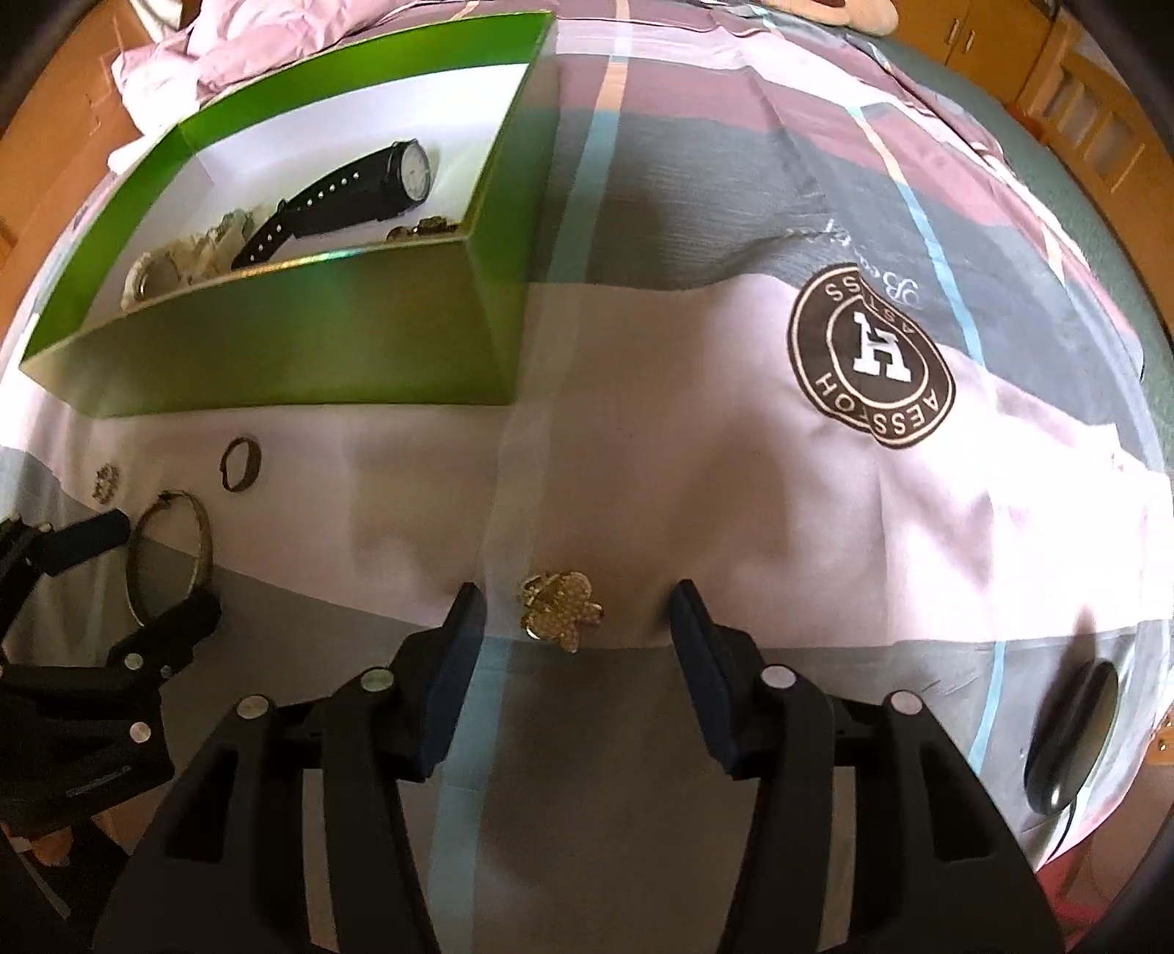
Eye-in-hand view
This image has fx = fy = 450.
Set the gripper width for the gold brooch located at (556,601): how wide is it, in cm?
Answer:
2.2 cm
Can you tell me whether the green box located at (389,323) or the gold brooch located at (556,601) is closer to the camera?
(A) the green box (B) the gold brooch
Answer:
A
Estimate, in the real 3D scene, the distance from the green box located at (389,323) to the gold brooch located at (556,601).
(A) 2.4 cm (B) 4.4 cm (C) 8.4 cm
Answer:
C
